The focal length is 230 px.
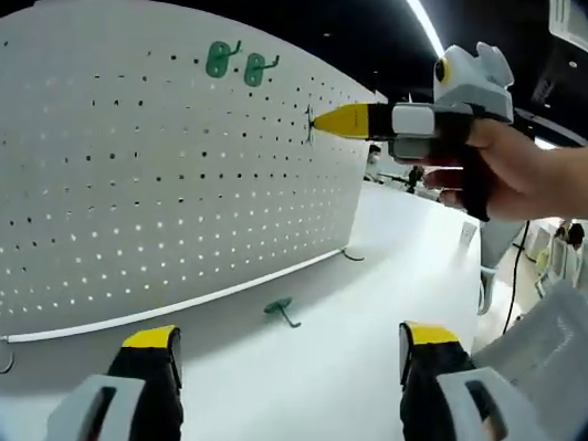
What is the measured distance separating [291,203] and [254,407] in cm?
28.9

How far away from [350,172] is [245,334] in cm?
35.9

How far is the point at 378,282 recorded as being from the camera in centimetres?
43.5

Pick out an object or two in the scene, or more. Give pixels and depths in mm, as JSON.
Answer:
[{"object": "white worktop", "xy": [296, 391], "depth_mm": 196}]

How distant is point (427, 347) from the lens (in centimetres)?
7.5

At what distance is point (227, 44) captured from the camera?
0.201 meters

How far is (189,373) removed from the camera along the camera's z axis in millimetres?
191

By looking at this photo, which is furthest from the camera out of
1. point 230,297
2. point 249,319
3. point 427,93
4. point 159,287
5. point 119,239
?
point 427,93

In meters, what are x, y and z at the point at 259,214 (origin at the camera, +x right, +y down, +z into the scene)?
(-0.049, -0.008, 0.330)

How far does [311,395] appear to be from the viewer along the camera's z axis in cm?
19.4

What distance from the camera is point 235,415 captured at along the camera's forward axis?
15.8 centimetres

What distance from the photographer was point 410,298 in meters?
0.384

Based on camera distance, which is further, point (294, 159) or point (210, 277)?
point (294, 159)

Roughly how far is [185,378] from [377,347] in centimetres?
24.1

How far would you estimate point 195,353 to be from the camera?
0.720 feet

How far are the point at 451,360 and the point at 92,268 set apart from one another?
30.0 centimetres

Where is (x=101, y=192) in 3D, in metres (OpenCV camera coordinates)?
(-0.187, -0.027, 0.169)

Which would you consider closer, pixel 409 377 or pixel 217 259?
pixel 409 377
